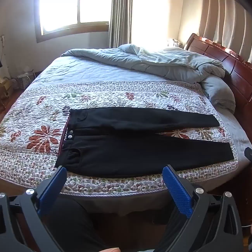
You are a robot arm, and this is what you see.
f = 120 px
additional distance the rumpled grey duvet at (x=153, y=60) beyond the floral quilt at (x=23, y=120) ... 494 millimeters.
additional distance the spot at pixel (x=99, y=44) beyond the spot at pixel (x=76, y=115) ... 1194 millimeters.
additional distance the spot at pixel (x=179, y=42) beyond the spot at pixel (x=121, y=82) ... 654 millimeters.
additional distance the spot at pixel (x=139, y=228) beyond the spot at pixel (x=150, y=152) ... 159 millimeters.
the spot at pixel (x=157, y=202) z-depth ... 417 millimeters.
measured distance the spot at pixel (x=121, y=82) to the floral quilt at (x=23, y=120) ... 734 millimeters.
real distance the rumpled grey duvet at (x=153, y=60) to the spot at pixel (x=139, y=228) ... 1416 millimeters.
